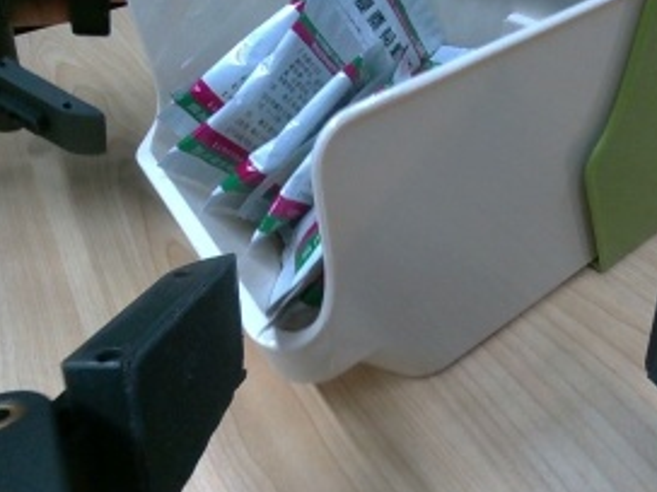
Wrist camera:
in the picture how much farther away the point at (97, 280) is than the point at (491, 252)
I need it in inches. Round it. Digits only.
4

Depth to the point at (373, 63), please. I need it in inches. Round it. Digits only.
8

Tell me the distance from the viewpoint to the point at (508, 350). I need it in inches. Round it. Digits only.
7

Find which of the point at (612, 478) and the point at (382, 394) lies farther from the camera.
point at (382, 394)

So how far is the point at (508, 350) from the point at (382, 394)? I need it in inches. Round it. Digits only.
2

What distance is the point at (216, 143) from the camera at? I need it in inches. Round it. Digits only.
8

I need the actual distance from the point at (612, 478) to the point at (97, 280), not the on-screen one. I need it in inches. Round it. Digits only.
9

